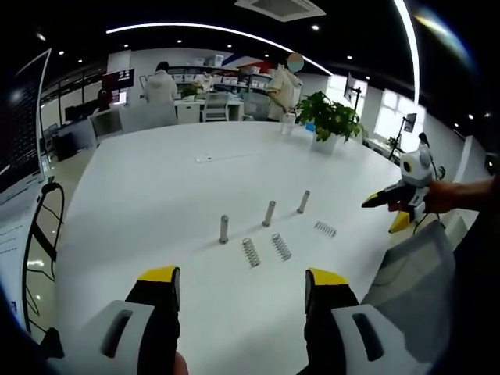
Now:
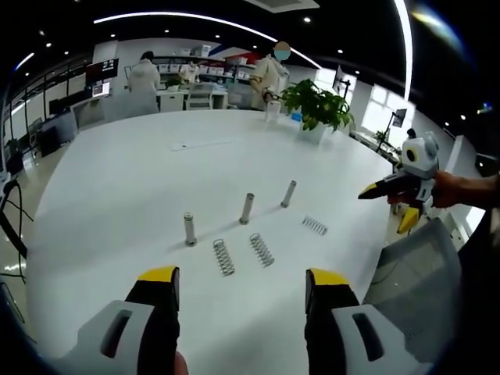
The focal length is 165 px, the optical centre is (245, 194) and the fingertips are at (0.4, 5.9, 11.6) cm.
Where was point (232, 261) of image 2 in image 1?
[258, 255]
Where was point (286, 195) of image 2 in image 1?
[301, 203]
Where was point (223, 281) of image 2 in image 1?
[250, 273]
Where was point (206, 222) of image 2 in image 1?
[235, 224]
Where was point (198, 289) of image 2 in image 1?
[227, 281]
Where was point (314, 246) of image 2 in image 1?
[324, 246]
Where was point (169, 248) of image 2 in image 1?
[204, 245]
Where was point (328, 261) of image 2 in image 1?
[336, 258]
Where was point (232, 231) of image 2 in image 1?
[256, 232]
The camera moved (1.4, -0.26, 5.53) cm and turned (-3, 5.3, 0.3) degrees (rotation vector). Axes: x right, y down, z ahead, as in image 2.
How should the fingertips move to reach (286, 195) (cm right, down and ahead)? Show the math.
Match in image 1: (301, 203)
Lens distortion: small
Without the rotation = (301, 203) rotated by (3, -5.3, -0.3) degrees = (284, 194)
Disparity in x = 284 - 286 = -2 px, too small to triangulate
Depth ~ 32.3 cm
Right of the camera = (x - centre x) * depth / focal length = (286 - 245) * 32.3 / 165 = 8.0 cm
Down from the camera = (y - centre y) * depth / focal length = (195 - 194) * 32.3 / 165 = 0.2 cm
Offset = (right, down, depth) - fingertips = (8.0, 0.2, 32.3) - (0.4, 5.9, 11.6) = (7.6, -5.7, 20.7) cm
Is that point where the fingertips would close? no
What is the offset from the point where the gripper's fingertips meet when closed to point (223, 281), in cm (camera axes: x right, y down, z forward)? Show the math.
Match in image 1: (250, 273)
Lens distortion: too large to triangulate
Depth ~ 19.1 cm
Right of the camera ~ -2.8 cm
Down from the camera ~ 11.2 cm
Offset = (right, down, depth) - fingertips = (-2.8, 11.2, 19.1) - (0.4, 5.9, 11.6) = (-3.2, 5.3, 7.5) cm
Is that point where the fingertips would close? no
